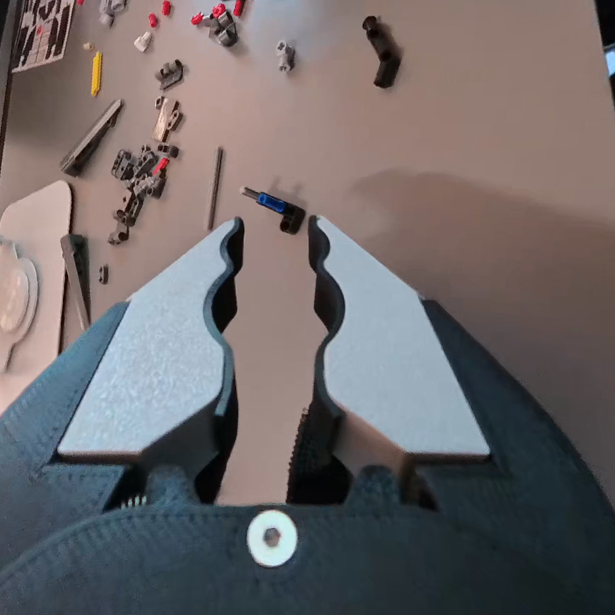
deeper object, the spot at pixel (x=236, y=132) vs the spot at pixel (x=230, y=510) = spot at pixel (x=236, y=132)
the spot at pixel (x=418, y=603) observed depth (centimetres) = 4.9
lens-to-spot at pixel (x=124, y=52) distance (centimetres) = 31.9
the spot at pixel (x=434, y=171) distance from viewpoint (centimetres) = 17.5
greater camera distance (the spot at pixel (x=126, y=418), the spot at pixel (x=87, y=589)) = spot at pixel (x=126, y=418)
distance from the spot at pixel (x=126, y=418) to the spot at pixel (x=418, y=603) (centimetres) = 4.9
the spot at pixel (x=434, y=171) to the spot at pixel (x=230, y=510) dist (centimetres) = 16.3
